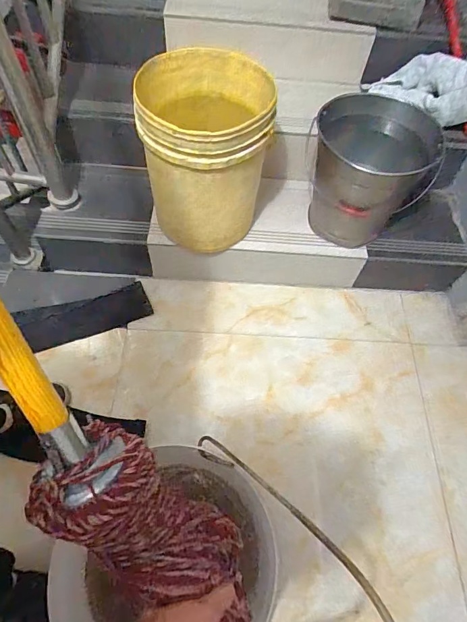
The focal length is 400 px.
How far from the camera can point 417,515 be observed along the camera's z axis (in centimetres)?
89.4

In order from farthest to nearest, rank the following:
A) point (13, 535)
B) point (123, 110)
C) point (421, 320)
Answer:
point (421, 320) > point (123, 110) > point (13, 535)

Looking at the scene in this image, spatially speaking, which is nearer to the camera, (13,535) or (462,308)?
(13,535)

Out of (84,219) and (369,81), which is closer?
(84,219)

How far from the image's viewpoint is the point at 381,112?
3.303ft

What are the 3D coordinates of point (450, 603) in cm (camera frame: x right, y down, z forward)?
(44.1, 59.5, 81.0)

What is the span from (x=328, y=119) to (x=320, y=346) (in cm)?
59.7

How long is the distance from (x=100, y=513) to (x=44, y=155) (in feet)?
3.252

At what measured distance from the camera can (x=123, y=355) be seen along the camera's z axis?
103.1cm

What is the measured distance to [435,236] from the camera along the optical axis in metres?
1.192

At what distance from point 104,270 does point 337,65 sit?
0.947 meters

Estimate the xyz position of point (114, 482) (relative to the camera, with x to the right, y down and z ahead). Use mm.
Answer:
(-99, 143, 332)

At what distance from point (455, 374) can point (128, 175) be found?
108.2cm

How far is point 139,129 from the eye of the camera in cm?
80.0

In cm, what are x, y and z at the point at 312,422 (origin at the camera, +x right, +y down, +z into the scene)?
(19.5, 27.7, 98.6)

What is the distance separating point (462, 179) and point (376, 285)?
38.5 centimetres

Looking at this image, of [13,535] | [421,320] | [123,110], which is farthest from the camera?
[421,320]

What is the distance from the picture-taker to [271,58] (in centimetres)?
120.0

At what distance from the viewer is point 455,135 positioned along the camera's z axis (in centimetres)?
111.3

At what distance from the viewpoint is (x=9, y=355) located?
11.01 inches

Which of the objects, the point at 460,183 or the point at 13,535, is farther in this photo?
the point at 460,183

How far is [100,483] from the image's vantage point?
0.328 metres

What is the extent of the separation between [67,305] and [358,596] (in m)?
0.962
